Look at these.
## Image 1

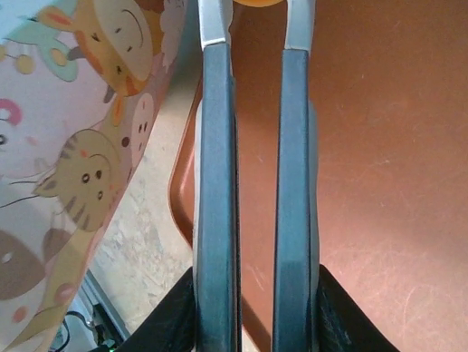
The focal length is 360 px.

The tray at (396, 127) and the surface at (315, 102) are 54 mm apart.
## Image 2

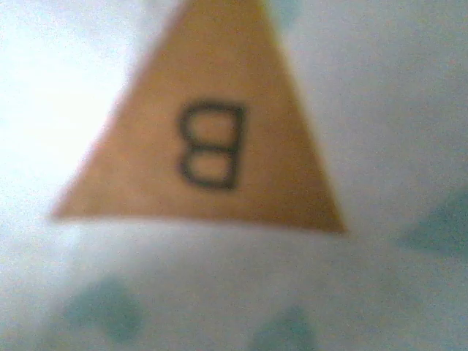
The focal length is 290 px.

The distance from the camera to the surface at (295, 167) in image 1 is 84 mm.
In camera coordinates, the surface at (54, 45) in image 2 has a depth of 45 mm.
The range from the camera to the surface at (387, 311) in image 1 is 195 mm.
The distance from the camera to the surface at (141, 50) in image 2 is 45 mm.
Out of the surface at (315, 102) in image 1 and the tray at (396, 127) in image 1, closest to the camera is the tray at (396, 127) in image 1.
